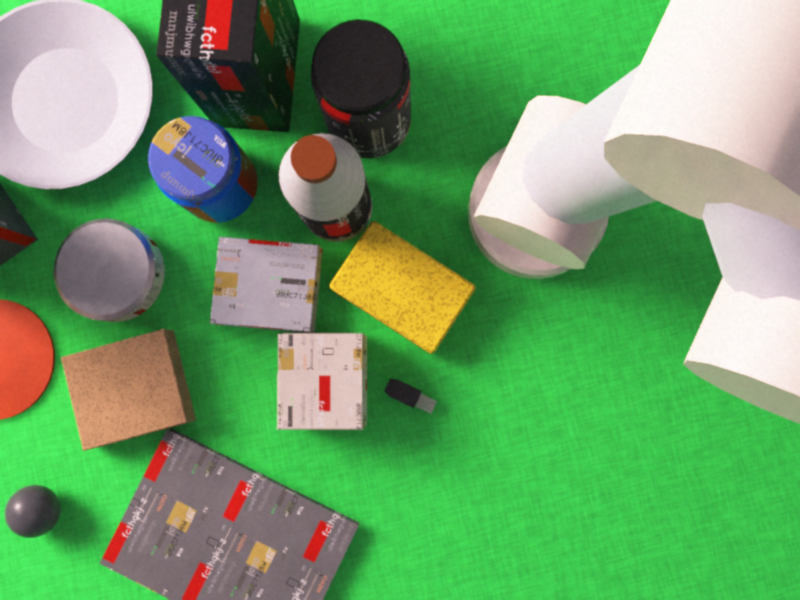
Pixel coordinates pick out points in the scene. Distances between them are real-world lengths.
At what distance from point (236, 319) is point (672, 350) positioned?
368 millimetres

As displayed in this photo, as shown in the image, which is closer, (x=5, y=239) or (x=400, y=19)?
(x=5, y=239)

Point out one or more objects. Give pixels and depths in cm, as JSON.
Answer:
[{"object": "book", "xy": [224, 531], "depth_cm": 70.1}, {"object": "ball", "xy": [32, 511], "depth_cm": 67.8}]

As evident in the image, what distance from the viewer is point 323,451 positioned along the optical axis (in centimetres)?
71.8

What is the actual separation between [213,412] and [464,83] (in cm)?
35.9

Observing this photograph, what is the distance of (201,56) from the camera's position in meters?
0.572

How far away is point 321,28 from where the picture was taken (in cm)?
74.8

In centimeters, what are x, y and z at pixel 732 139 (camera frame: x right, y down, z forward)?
(12.0, -5.8, 30.5)

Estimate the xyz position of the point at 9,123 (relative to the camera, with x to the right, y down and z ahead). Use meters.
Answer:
(-0.341, -0.154, 0.740)

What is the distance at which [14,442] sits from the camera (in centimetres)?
72.4

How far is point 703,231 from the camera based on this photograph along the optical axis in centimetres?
72.7

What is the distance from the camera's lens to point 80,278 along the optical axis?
699 millimetres

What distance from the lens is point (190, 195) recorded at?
0.640 meters

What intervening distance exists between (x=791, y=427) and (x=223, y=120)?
1.789 ft

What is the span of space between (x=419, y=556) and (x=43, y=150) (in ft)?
1.565

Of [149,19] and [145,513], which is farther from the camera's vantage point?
[149,19]

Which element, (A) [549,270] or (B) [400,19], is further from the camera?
(B) [400,19]

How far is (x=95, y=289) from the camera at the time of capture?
0.698 meters
